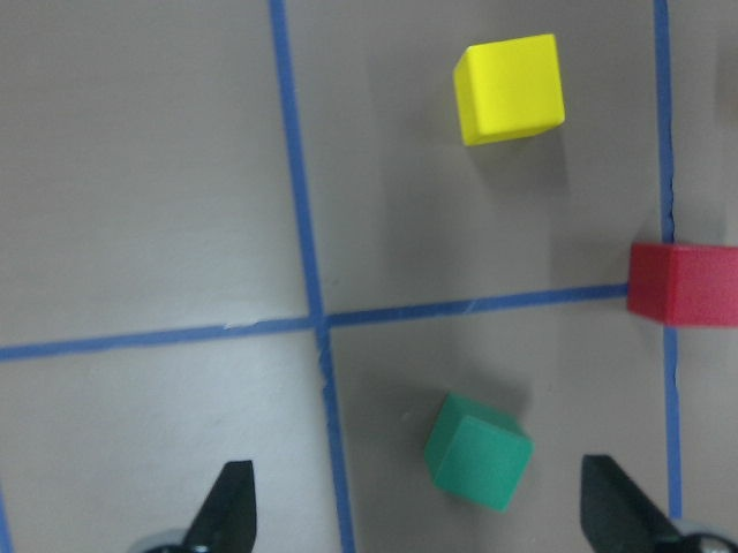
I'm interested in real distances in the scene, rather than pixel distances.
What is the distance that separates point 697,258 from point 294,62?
10.61 inches

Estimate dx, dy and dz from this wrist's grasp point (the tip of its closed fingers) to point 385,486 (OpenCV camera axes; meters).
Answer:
(-0.003, 0.088, 0.214)

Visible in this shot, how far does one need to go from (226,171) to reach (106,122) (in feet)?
0.260

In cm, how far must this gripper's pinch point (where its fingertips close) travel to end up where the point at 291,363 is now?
21.1

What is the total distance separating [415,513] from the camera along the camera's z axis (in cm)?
37.7

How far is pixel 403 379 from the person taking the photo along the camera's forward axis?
1.196 feet

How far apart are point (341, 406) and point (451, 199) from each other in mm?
157

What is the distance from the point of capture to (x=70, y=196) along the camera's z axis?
1.115 ft

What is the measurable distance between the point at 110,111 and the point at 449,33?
218 mm

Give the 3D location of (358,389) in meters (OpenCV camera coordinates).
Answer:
(-0.010, 0.076, 0.364)

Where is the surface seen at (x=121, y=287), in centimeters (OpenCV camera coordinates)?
(-16.3, 0.6, 34.9)

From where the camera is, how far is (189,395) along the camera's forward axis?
0.360 m

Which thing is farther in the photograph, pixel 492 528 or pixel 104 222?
pixel 492 528

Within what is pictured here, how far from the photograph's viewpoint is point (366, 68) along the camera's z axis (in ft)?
1.106

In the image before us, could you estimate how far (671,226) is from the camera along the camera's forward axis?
359 mm

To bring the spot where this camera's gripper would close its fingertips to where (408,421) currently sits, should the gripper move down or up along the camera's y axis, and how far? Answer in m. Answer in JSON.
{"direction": "down", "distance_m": 0.041}

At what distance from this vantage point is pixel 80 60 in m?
0.329

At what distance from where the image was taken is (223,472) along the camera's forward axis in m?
0.138

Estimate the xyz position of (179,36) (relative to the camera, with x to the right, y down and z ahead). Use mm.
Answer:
(-119, -150, 330)

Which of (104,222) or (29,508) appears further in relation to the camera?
(29,508)

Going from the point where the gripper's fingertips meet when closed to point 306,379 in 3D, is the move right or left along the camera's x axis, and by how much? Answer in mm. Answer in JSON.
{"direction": "left", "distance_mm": 57}

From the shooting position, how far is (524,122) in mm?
297

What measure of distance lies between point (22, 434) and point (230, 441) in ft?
0.455

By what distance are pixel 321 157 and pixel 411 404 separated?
177 millimetres
